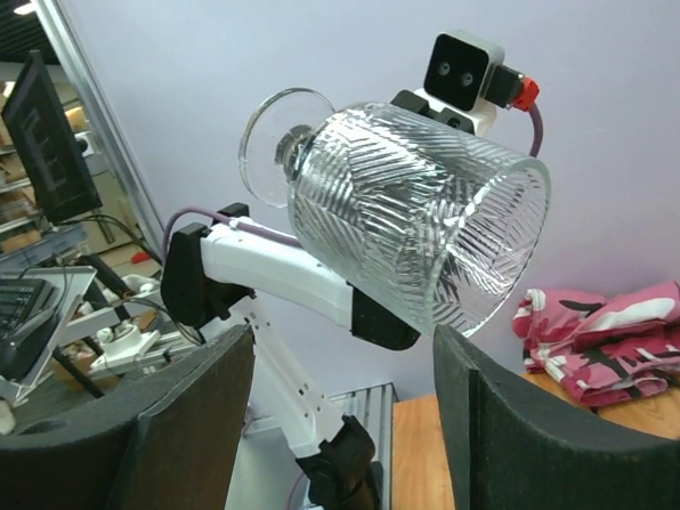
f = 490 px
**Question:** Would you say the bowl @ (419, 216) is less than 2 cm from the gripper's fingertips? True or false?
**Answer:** False

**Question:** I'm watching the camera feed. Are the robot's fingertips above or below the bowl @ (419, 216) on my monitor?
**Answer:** Below

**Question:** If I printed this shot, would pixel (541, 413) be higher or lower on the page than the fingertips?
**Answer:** Lower

